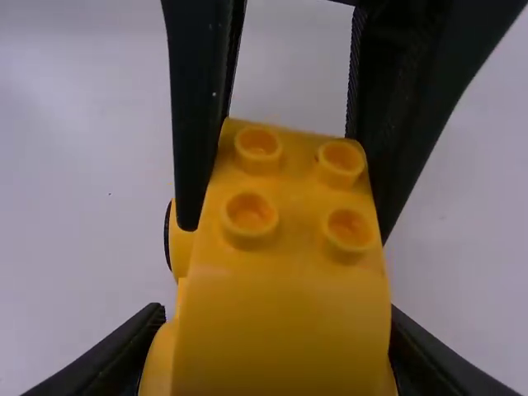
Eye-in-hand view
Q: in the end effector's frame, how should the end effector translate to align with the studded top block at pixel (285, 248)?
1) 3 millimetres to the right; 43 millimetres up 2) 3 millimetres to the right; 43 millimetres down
1)
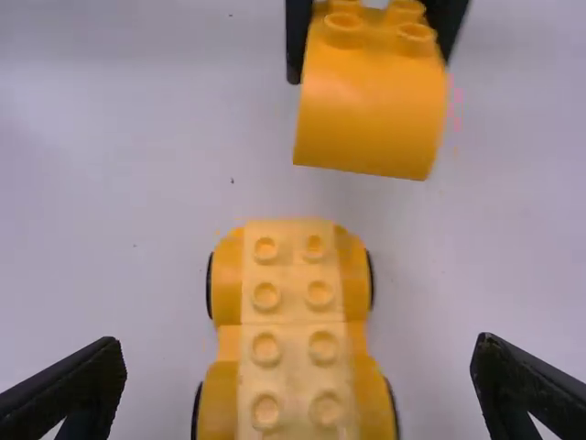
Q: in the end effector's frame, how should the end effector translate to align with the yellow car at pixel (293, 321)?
1 millimetre to the left; 0 millimetres up.
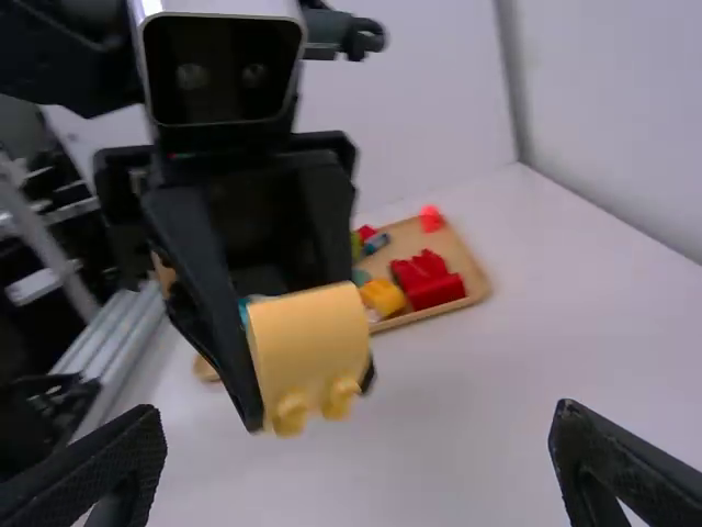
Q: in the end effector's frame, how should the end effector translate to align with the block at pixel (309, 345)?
13 millimetres to the left; 1 millimetre up.
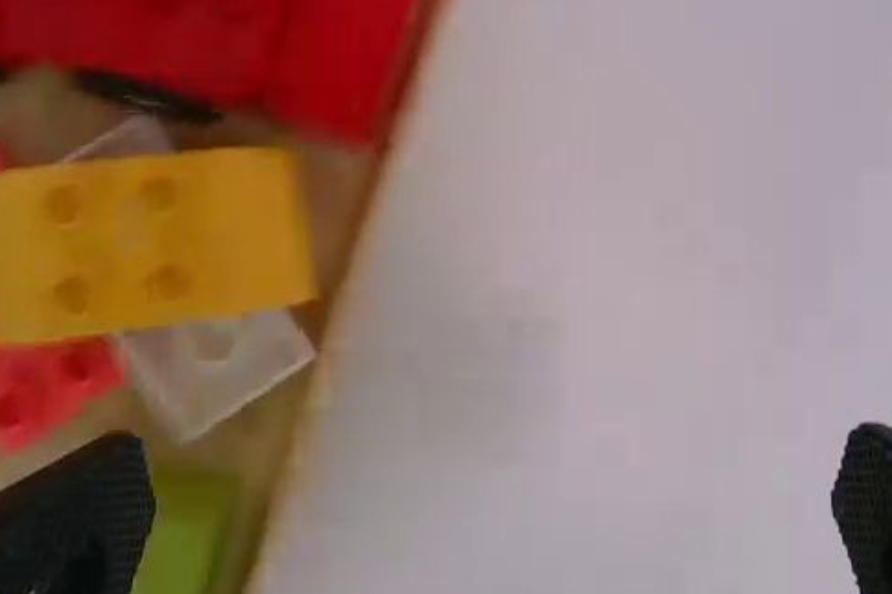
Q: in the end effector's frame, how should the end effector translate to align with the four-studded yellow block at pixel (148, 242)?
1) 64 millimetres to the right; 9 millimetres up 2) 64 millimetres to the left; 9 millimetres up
2)
